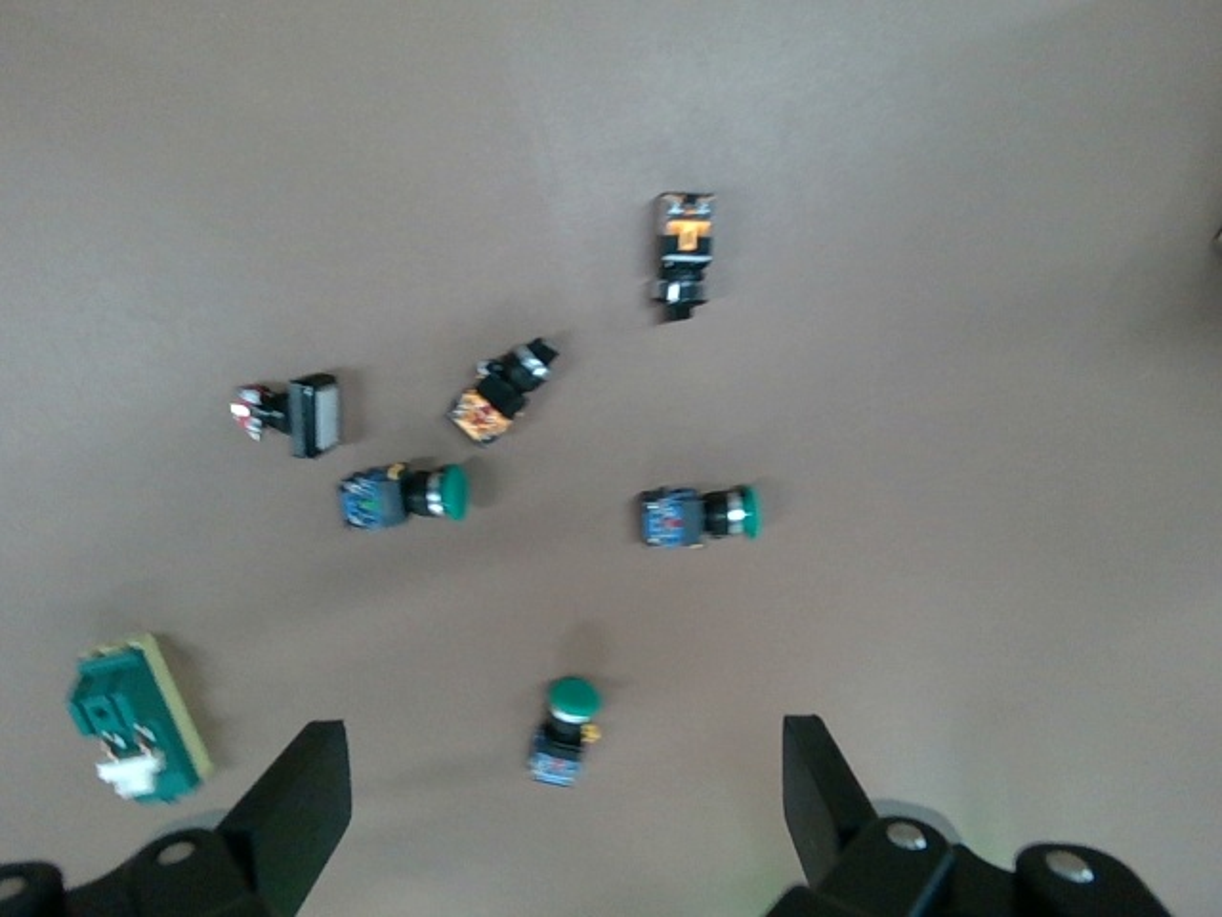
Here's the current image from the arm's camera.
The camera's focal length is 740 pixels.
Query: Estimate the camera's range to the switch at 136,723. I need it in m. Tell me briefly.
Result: It's about 0.502 meters away.
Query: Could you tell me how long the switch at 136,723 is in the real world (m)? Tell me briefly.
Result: It measures roughly 0.122 meters.
